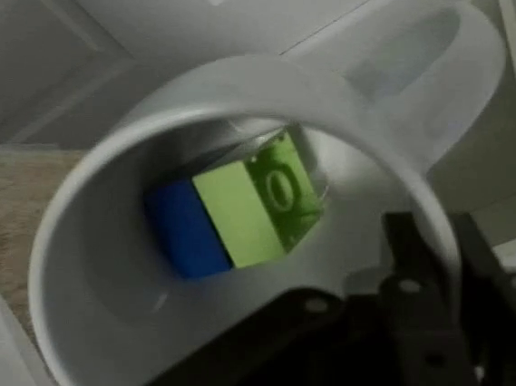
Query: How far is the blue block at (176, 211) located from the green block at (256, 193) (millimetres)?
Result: Straight line: 26 mm.
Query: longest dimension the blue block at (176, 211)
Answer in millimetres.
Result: close to 32 mm
